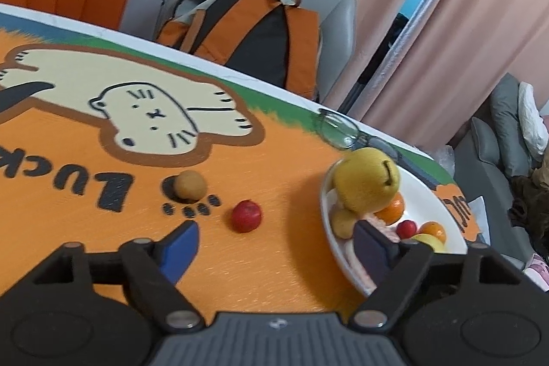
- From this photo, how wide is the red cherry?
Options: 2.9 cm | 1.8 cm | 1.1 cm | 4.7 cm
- 2.9 cm
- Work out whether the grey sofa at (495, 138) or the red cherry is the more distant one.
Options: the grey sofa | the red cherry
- the grey sofa
